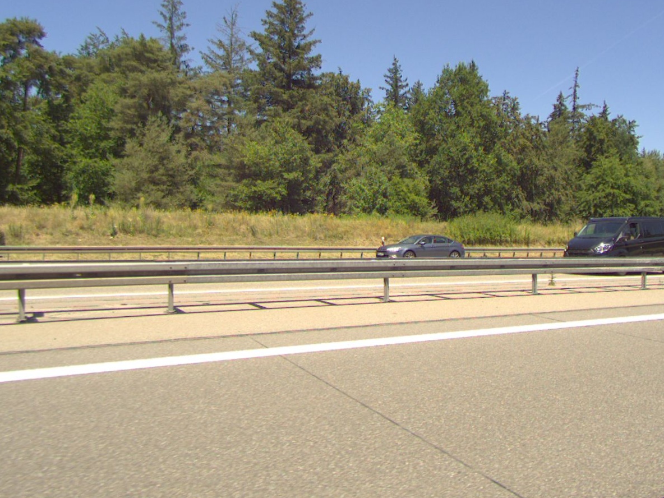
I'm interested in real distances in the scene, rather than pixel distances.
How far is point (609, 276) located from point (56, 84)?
1875 inches

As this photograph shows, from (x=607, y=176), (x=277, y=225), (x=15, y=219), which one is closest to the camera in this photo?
(x=15, y=219)

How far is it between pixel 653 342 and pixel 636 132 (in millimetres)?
82195

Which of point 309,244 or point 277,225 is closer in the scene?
point 309,244

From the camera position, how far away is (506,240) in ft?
133

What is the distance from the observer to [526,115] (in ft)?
194

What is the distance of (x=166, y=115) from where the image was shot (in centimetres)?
4791

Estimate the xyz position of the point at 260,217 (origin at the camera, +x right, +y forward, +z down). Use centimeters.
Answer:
(-424, 3261, -179)

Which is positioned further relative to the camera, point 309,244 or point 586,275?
point 309,244

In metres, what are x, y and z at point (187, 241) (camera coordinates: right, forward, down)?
(-6.88, 26.31, -0.32)

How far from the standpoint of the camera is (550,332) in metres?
7.34

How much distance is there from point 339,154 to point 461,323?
52700 mm

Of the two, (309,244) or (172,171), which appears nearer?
(309,244)

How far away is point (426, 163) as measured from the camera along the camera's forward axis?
183 feet

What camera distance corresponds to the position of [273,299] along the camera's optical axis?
9759mm

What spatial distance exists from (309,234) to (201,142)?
89.9 feet

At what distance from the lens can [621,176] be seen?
218 feet

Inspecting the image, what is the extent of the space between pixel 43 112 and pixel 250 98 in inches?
671

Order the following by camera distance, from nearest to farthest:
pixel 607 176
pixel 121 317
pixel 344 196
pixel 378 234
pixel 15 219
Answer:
pixel 121 317 → pixel 15 219 → pixel 378 234 → pixel 344 196 → pixel 607 176

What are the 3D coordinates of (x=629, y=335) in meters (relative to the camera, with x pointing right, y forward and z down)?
(3.99, 7.51, 1.10)

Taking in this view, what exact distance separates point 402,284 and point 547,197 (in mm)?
52886

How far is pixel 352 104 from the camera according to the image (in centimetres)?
6916

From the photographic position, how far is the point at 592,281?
14290 mm
